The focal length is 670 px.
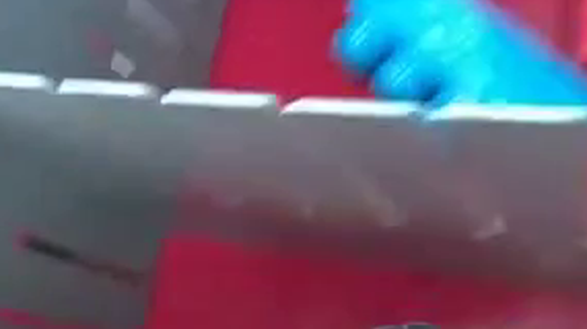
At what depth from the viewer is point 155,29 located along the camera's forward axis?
0.345m

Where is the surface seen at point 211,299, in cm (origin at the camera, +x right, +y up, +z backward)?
(-4.1, -6.8, -33.5)

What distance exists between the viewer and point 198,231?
0.335m

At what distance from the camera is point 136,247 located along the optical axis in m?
0.334

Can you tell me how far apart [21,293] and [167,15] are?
15.5cm

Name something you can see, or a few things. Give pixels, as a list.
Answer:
- grey divider (299, 173)
- blue block (462, 40)

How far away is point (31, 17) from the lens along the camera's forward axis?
284mm

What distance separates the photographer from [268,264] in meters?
0.332

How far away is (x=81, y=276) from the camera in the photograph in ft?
0.999

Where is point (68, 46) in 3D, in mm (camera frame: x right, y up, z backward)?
(-95, 49, -300)

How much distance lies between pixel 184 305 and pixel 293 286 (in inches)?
2.34

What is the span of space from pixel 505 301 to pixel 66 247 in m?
0.193

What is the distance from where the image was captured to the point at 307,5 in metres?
0.385

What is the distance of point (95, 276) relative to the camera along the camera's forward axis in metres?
0.312

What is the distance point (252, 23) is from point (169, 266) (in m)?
0.146
